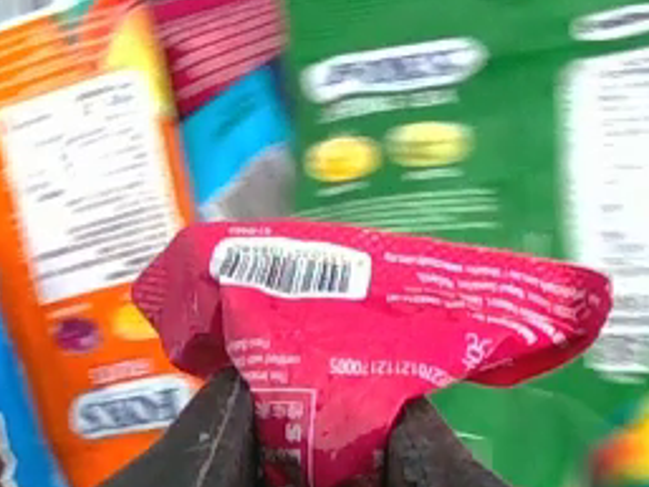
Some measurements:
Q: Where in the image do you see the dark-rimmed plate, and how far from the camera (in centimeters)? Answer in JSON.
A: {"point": null, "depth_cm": null}
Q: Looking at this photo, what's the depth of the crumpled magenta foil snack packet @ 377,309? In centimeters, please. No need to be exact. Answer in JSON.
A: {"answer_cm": 14}
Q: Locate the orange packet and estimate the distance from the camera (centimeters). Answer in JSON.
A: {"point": [49, 193], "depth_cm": 29}
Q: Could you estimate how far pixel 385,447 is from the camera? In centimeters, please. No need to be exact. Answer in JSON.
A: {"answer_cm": 13}
